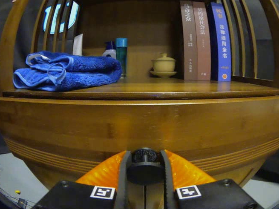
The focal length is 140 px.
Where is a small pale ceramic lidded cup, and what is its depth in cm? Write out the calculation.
Location: (163, 63)
Endpoints: (152, 65), (175, 65)
Size in pixels = 175 − 152 = 23 px
True size ≈ 6.8 cm
Distance from the camera = focal length × true size / size in pixels = 140 × 6.8 / 23 = 41.4 cm
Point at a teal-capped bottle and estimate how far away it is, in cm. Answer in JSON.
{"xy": [121, 55], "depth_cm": 40.5}
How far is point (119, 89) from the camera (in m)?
0.19
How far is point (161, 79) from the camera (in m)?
0.36
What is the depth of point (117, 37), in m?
0.47
